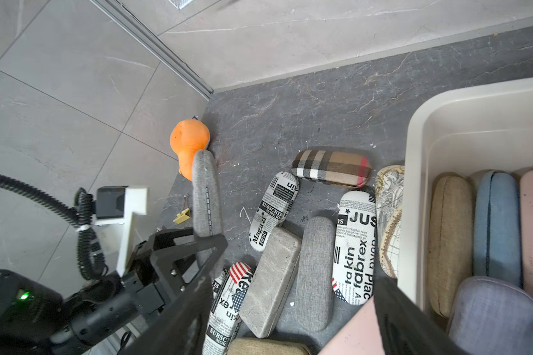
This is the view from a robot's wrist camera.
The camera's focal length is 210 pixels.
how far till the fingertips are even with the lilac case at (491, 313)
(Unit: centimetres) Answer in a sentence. Along where the gripper points, the separation between its tips and the lilac case at (491, 313) is 5.6 centimetres.
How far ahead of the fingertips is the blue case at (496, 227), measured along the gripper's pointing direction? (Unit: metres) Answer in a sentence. The forward distance from the fingertips along the gripper's pointing direction to the blue case at (496, 227) is 0.120 metres.
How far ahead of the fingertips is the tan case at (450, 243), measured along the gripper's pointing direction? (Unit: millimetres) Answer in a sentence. Depth-wise, along the approach, the tan case at (450, 243) lies in front of the fingers by 122 millimetres.
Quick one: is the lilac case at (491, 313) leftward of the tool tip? no
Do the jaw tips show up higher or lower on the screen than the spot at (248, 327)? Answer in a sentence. In the photo, the jaw tips appear higher than the spot at (248, 327).
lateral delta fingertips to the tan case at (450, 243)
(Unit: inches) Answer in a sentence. The lateral offset of the tan case at (450, 243) from the gripper fingertips is 7.0 inches to the right.
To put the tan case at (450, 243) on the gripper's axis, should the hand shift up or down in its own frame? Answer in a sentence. To aim directly at the tan case at (450, 243), the end effector must shift, in its own frame, down.
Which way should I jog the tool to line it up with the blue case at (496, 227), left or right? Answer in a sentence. Compared with the jaws, the blue case at (496, 227) is off to the right.
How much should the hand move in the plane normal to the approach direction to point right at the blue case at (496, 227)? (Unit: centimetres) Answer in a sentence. To line the gripper up with the blue case at (496, 227) in its own frame, it should move 21.9 centimetres to the right and 7.5 centimetres down.
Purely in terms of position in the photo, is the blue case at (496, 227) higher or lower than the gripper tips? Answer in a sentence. The blue case at (496, 227) is higher in the photo.
